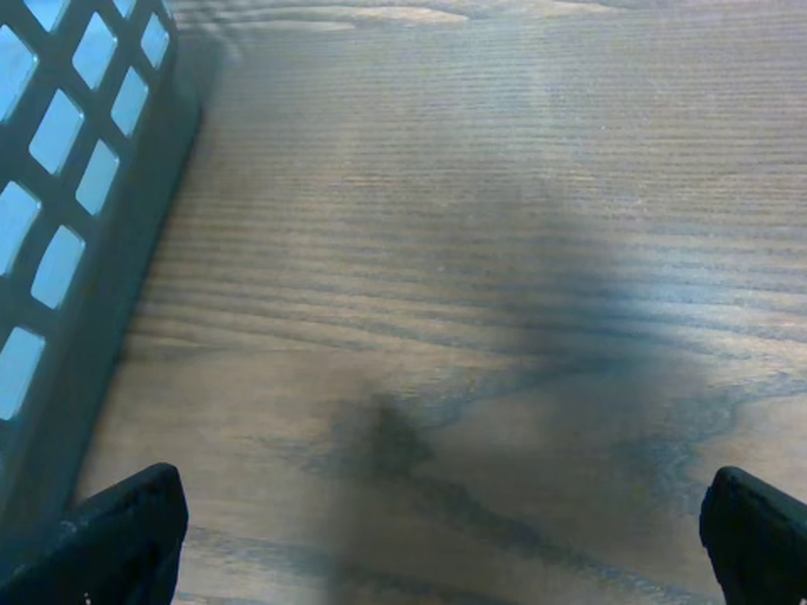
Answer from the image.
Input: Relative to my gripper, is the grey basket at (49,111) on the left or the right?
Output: left
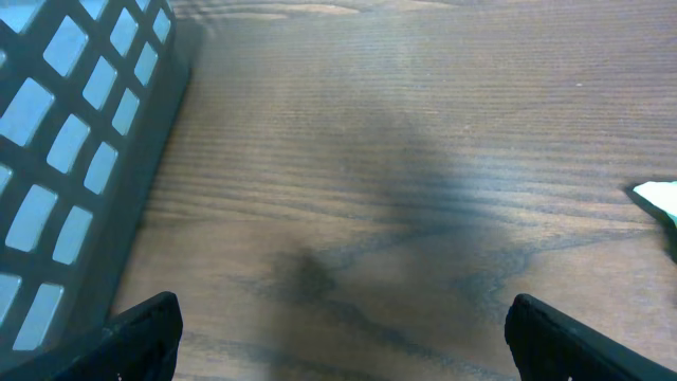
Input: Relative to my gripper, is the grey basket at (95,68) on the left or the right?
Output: left
